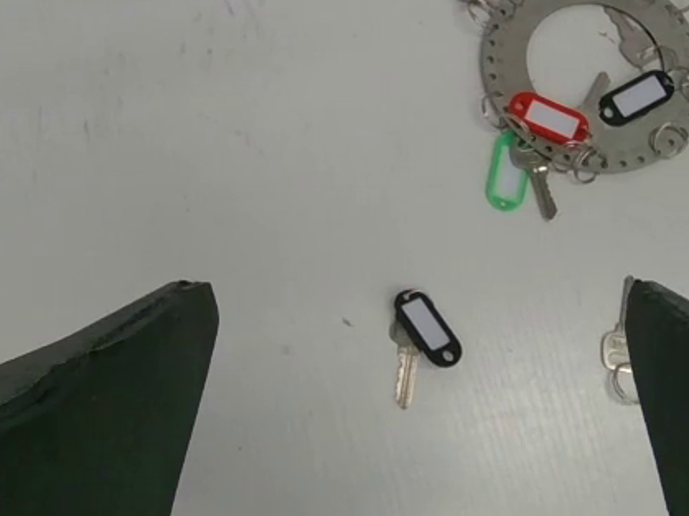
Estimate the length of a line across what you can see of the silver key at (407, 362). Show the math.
Real size ≈ 3.7 cm
Edges: (404, 331), (411, 401)
Apparent size = √((411 - 404)² + (401 - 331)²) = 70 px
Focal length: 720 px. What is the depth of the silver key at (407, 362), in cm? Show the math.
Distance = focal length · real size / apparent size = 720 · 3.7 / 70 = 38.1 cm
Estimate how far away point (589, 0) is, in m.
0.439
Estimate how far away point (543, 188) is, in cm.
40.8
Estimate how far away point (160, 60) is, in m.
0.429
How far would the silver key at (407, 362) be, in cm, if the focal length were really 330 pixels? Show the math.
Distance = focal length · real size / apparent size = 330 · 3.7 / 70 = 17.4 cm
